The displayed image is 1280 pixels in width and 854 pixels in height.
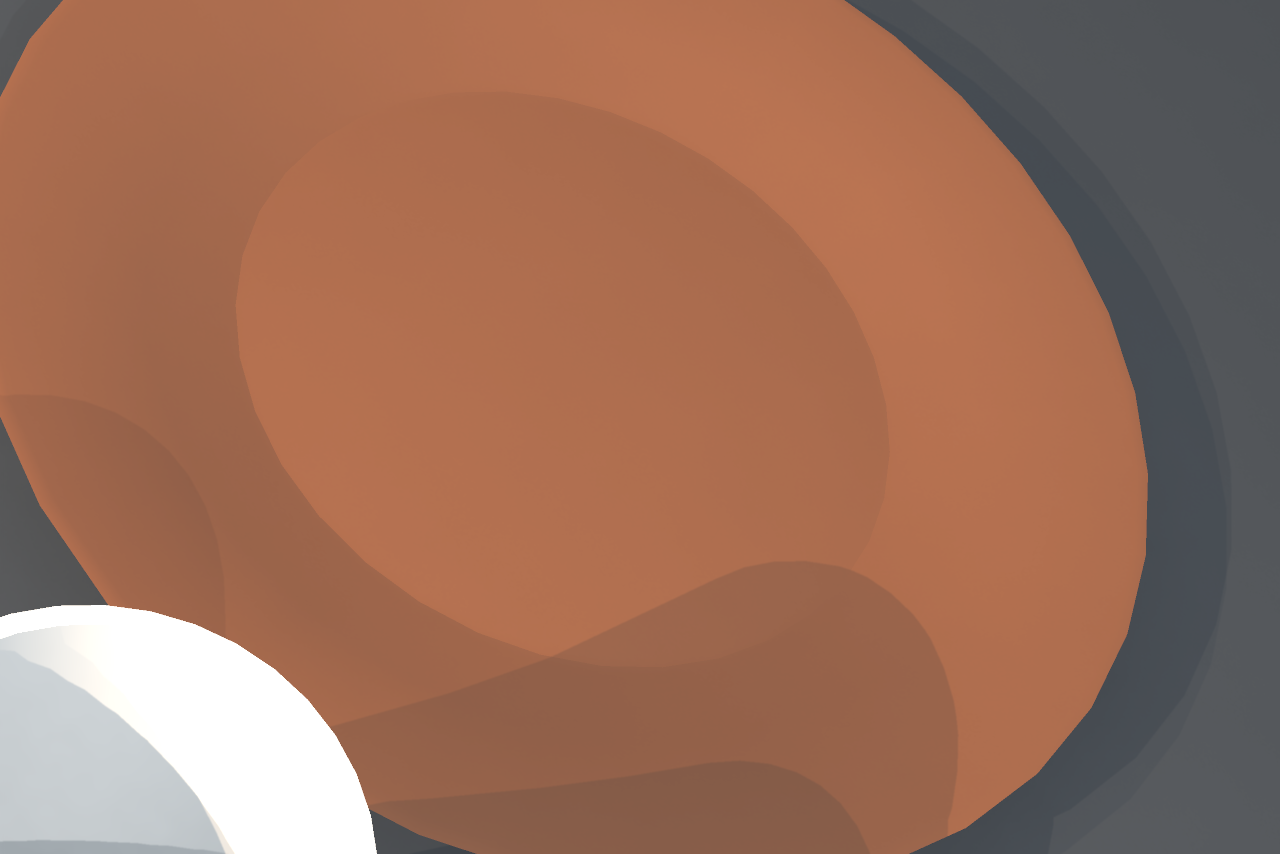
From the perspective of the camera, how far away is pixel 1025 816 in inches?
18.19

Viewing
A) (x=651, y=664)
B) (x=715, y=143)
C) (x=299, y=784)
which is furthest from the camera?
(x=715, y=143)

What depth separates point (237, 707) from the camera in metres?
0.305

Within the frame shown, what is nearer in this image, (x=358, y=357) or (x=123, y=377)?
(x=123, y=377)

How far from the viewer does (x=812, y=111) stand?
1.770 feet

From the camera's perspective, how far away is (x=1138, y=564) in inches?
18.94

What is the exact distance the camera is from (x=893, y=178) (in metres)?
0.536

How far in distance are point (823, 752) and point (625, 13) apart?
0.650 ft

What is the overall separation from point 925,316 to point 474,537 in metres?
0.136

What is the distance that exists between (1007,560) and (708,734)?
3.50 inches

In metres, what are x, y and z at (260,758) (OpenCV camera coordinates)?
(-0.054, 0.047, 0.309)

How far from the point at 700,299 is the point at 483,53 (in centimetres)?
7.9

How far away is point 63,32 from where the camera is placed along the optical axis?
45.3cm

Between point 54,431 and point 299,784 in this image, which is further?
point 54,431

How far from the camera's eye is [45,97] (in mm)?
444

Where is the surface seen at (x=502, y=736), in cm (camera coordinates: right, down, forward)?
(-2.6, 5.9, 41.3)

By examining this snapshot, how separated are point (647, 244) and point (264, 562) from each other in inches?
5.31

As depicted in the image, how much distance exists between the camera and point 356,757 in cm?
39.0

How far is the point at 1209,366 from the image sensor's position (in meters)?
0.561

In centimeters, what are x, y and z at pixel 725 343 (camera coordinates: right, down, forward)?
(2.0, -1.9, 49.9)

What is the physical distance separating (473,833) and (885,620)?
11.9cm

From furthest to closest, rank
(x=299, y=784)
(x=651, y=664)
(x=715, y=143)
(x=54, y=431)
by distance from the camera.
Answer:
1. (x=715, y=143)
2. (x=651, y=664)
3. (x=54, y=431)
4. (x=299, y=784)

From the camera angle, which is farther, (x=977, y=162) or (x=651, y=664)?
(x=977, y=162)
